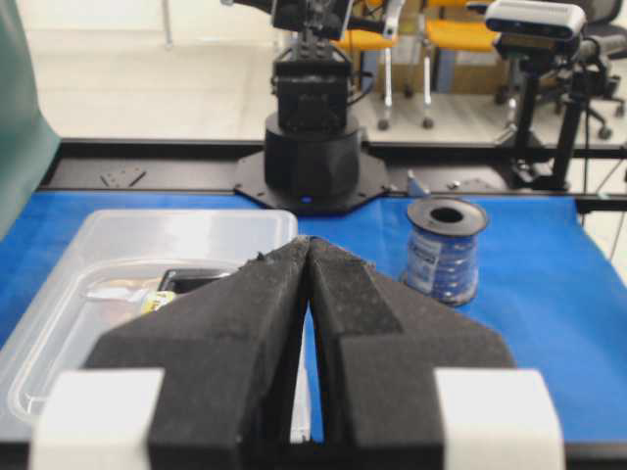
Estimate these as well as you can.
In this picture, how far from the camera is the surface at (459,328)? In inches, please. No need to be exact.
~3 inches

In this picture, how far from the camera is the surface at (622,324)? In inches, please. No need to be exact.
~4 inches

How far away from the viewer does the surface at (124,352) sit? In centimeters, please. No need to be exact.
~6 centimeters

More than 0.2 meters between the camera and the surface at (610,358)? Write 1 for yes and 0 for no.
0

